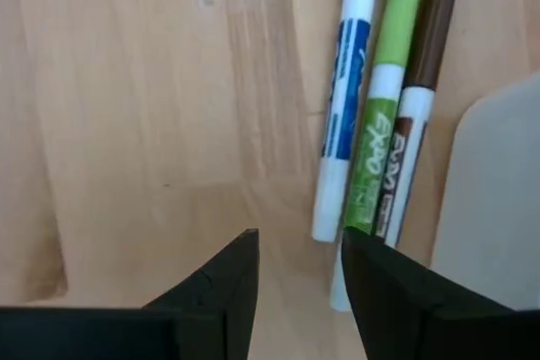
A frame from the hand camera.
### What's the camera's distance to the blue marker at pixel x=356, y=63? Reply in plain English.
11.4 centimeters.

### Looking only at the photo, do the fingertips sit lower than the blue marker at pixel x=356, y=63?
Yes.

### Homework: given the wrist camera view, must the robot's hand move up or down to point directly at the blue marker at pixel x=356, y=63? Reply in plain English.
Head up to aim at the blue marker at pixel x=356, y=63.

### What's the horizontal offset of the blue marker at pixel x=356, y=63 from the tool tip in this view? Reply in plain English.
Maybe 2.1 centimeters right.

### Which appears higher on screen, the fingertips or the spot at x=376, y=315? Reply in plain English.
In the photo, the fingertips appear higher than the spot at x=376, y=315.

